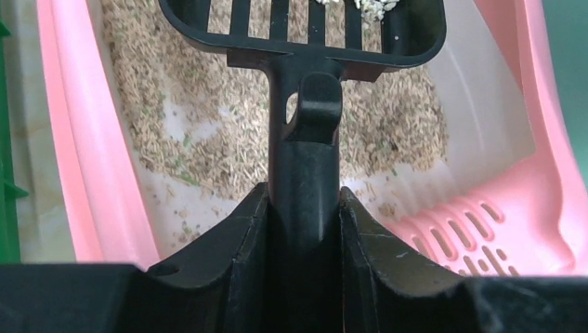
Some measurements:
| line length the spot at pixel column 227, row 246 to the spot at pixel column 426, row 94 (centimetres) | 28 |
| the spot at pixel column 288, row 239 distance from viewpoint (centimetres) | 11 |
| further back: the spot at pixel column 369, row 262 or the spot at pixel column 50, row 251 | spot at pixel column 50, row 251 |
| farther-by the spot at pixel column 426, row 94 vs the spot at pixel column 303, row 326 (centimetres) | 22 |
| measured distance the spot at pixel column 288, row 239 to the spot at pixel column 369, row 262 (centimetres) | 3 |
